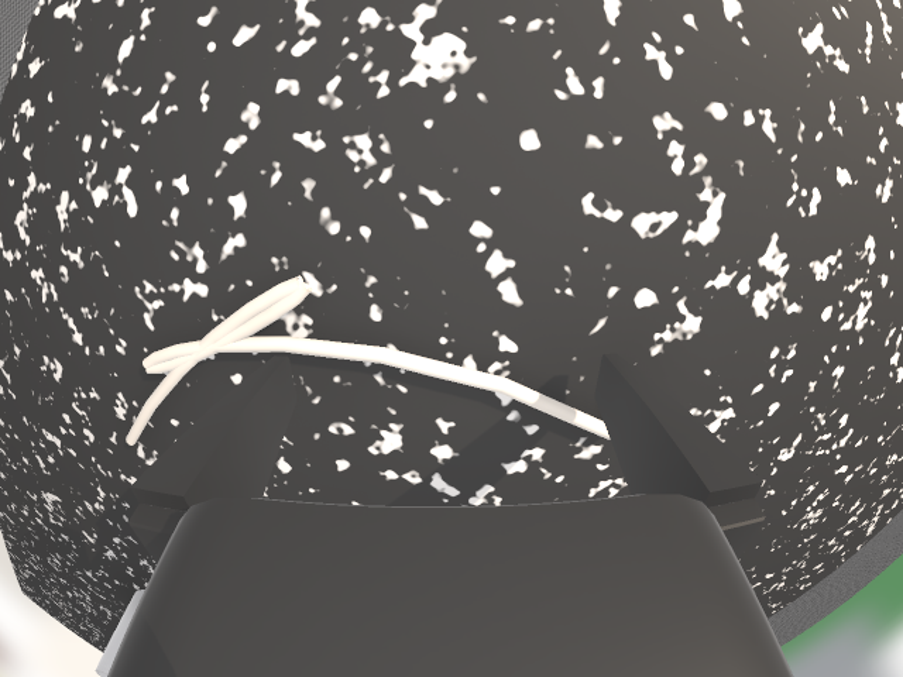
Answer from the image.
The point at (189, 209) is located 9.7 centimeters from the end effector's fingertips.
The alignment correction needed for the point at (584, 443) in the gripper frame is 5.0 centimeters to the right and 3.4 centimeters down.
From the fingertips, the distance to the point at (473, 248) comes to 3.8 centimeters.
